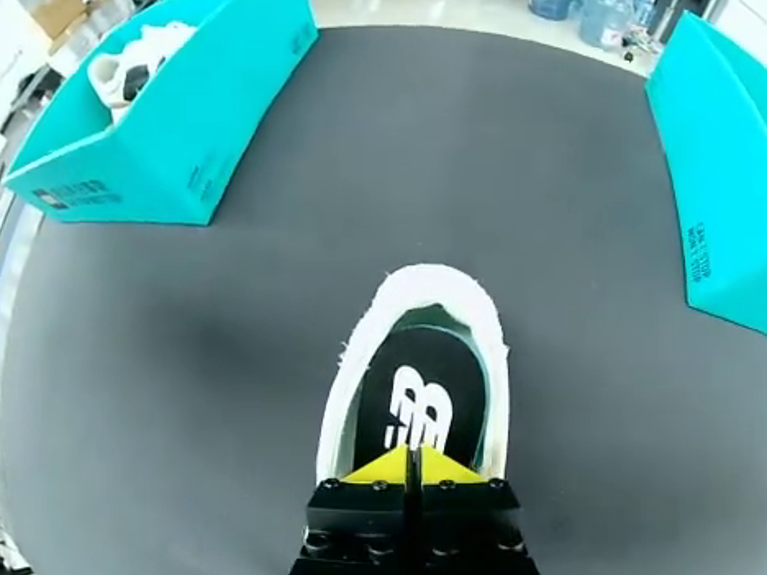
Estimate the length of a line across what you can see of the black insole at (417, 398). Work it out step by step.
Actual span ≈ 5.0 cm
Endpoints: (361, 398), (485, 398)
Span in pixels = 485 − 361 = 124 px
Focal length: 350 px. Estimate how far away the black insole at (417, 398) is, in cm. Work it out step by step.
Distance = focal length × actual span ÷ span in pixels = 350 × 5.0 ÷ 124 = 14.1 cm
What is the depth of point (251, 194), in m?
0.27
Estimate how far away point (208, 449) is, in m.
0.22
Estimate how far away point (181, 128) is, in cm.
18.4
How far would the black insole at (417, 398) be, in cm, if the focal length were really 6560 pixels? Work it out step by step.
Distance = focal length × actual span ÷ span in pixels = 6560 × 5.0 ÷ 124 = 264.5 cm
